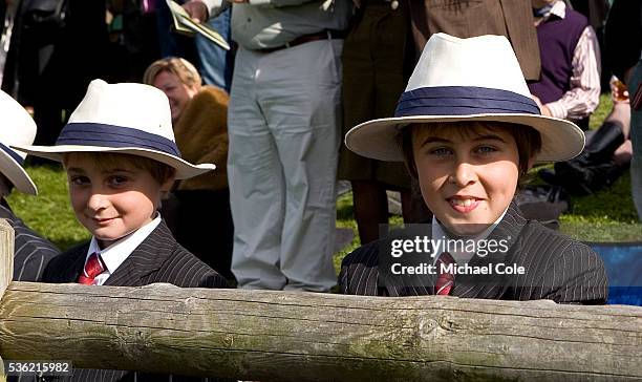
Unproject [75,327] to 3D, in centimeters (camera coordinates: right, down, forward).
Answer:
(-53, 29, 522)

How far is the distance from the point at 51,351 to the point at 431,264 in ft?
3.19

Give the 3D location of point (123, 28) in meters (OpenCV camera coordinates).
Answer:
(-1.56, -1.28, 19.14)

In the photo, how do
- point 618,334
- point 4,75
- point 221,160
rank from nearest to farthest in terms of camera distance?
point 618,334 → point 221,160 → point 4,75

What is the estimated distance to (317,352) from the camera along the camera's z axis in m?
4.71

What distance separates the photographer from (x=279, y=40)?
11.0 meters

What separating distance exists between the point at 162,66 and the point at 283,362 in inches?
337

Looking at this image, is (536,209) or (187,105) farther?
(187,105)

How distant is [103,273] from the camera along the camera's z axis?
6921mm

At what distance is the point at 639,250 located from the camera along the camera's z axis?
754cm

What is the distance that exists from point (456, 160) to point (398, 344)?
4.12 ft

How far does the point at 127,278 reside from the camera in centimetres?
676

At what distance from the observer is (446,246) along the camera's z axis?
5.76 meters

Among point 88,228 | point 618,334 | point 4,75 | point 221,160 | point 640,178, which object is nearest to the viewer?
point 618,334

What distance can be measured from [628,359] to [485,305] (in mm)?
416

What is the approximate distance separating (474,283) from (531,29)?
387 centimetres

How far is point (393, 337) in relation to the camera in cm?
460

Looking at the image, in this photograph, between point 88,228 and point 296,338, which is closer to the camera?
point 296,338

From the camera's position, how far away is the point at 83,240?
14.2 metres

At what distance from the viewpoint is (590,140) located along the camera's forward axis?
1473 cm

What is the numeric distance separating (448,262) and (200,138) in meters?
7.11

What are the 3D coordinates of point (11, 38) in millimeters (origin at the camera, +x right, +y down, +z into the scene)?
(-2211, -1088, 17326)

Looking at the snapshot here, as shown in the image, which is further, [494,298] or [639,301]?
[639,301]
